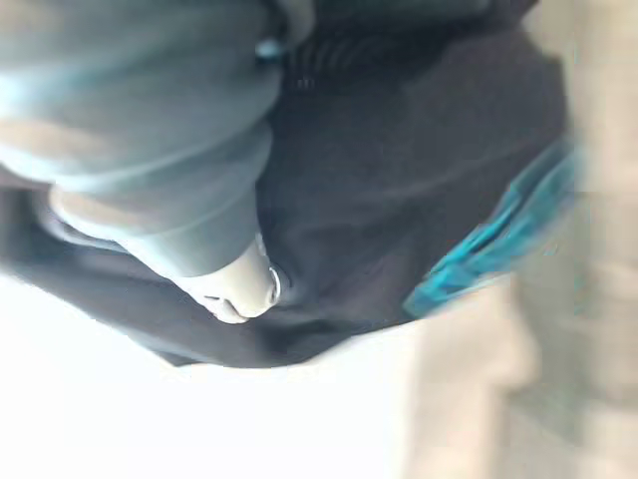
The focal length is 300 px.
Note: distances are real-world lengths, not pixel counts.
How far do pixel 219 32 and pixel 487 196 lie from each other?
0.646 ft

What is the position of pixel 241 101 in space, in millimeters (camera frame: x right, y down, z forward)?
(-23, -50, 100)

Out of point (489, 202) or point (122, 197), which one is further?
point (489, 202)

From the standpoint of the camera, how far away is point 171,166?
10.0 cm

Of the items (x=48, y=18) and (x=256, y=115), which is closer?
(x=48, y=18)

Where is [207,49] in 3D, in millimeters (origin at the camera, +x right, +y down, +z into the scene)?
(-28, -55, 82)

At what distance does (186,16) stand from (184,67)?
0.01 m

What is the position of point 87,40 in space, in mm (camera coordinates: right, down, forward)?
(-49, -46, 65)

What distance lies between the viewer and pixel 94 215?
108 mm

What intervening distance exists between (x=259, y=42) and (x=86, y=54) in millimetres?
49

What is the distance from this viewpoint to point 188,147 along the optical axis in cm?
9.7

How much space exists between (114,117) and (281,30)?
0.06 metres

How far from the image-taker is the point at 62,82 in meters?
0.07

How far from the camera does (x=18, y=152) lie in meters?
0.08

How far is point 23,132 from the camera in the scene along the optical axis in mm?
80

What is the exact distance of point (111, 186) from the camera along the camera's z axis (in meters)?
0.10

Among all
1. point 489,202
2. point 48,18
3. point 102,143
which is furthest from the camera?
point 489,202

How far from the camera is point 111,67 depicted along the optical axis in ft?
0.23

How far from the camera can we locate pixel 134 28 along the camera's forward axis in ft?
0.22

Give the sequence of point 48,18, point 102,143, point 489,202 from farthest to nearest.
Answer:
point 489,202
point 102,143
point 48,18

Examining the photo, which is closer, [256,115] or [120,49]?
[120,49]
